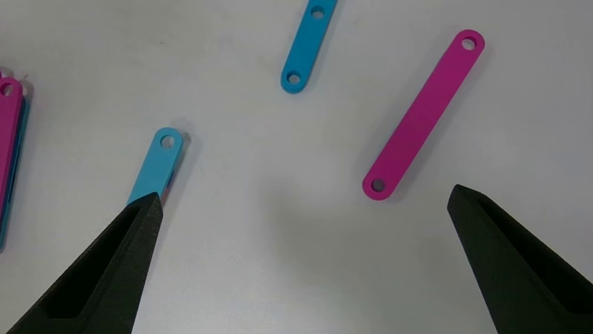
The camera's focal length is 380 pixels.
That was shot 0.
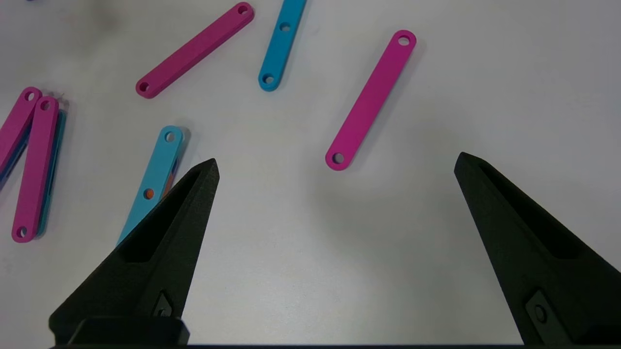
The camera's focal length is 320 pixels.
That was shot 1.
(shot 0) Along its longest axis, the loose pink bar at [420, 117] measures 13 cm.
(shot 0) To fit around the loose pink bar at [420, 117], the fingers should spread 2 cm.
